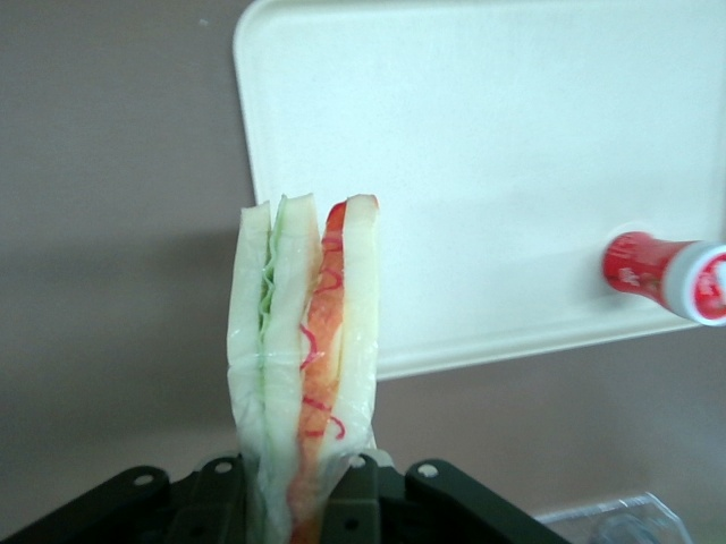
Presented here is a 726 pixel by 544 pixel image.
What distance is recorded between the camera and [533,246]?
0.34 metres

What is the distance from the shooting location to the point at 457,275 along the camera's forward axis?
341mm

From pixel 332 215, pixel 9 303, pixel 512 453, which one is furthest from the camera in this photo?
pixel 512 453

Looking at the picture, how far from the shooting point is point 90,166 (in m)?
0.28

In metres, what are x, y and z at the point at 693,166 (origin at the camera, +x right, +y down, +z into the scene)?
(0.262, -0.090, 0.350)

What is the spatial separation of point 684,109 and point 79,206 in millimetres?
445

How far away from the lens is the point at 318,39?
0.28 metres

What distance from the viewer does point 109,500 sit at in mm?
101

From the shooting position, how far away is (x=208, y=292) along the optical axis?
0.32 metres

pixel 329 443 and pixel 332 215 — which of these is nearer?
pixel 329 443

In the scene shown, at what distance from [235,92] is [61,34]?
0.10 m

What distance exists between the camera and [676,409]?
0.41m

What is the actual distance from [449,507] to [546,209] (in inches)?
11.36

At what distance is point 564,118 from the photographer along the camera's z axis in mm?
324

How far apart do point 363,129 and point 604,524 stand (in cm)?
43.7

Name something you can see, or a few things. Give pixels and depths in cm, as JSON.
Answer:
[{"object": "sandwich", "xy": [303, 363], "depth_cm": 11.5}]

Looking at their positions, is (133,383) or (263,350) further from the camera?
(133,383)

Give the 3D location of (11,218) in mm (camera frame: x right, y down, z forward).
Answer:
(-230, -39, 285)
